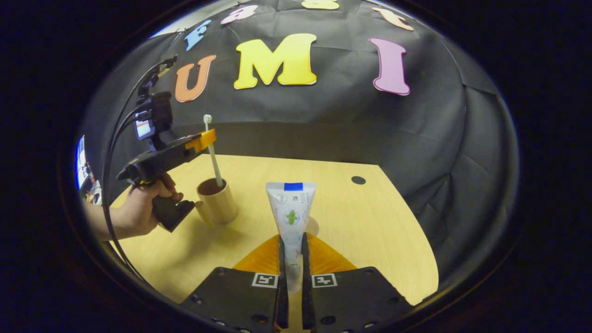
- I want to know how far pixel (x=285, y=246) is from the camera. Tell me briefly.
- 118 millimeters from the camera.
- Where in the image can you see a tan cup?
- (x=216, y=200)
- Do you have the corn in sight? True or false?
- False
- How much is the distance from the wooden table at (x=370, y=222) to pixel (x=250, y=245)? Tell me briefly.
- About 290 millimeters, straight-line.
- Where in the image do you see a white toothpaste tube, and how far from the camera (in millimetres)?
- (x=291, y=208), 114 millimeters
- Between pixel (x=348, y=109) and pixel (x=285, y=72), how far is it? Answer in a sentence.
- I get 296 millimeters.
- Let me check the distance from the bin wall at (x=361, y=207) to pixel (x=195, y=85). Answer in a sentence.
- No bin wall in view, so I can't say.
